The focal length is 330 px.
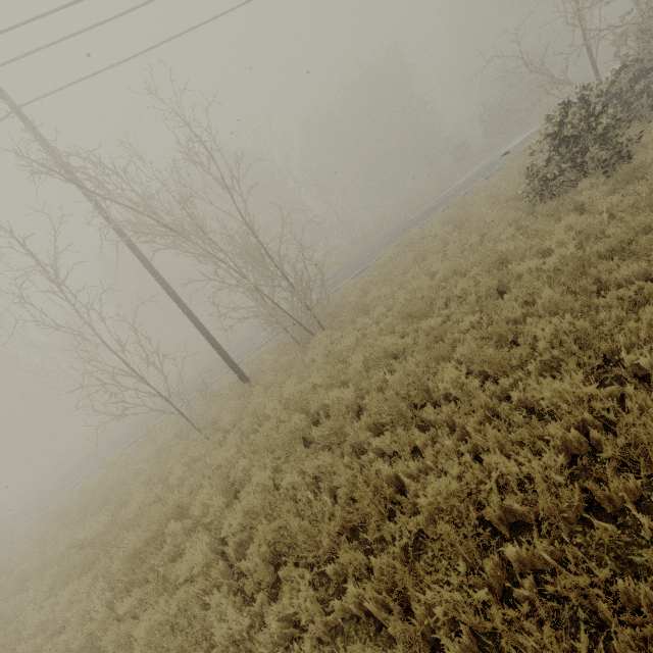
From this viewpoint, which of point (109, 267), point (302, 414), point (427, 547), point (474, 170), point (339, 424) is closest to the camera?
point (427, 547)

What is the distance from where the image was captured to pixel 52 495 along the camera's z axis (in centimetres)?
1797

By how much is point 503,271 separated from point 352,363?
403 centimetres

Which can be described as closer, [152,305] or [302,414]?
[302,414]

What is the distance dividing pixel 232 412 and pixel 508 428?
8.39 metres

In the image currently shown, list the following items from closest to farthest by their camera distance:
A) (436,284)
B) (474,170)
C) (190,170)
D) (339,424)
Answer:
1. (339,424)
2. (436,284)
3. (474,170)
4. (190,170)

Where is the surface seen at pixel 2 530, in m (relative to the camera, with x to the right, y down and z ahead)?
(-18.08, 11.36, 18.22)

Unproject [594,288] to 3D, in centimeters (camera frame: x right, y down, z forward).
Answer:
(436, -62, 531)

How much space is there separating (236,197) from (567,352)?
112ft

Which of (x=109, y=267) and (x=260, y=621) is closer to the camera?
(x=260, y=621)

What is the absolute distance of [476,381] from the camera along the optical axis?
483 centimetres

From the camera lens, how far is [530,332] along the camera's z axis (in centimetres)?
538

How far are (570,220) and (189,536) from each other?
34.6 ft

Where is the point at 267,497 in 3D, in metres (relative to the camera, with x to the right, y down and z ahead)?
(-0.97, 2.83, 5.41)

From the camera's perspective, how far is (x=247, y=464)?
736cm

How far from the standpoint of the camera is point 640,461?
3.01 m

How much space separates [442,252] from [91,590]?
13.3m

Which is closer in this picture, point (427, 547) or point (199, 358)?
point (427, 547)

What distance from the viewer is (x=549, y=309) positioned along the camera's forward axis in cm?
508

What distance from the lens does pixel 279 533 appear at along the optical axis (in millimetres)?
4754

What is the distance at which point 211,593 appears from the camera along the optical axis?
495cm

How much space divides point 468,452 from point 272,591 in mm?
3288
